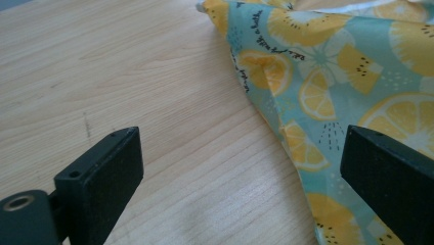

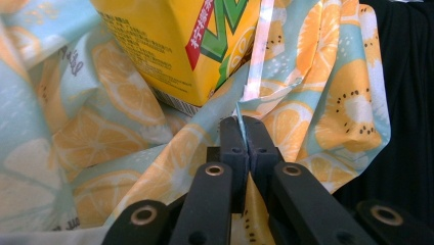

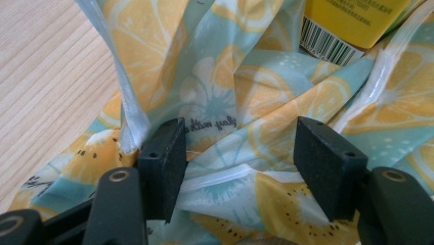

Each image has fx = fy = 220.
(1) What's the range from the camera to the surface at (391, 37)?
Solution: ~4.6 inches
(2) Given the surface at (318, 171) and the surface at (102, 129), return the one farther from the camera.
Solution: the surface at (102, 129)
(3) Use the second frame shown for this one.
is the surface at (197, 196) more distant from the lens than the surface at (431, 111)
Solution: no
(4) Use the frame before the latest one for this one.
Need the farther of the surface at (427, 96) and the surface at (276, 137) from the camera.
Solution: the surface at (427, 96)
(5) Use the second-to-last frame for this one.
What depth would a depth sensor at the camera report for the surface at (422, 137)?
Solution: ~6.7 inches
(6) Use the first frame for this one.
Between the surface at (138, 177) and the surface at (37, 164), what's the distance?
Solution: ~5.4 inches
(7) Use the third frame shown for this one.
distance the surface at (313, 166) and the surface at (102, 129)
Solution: ~3.9 inches
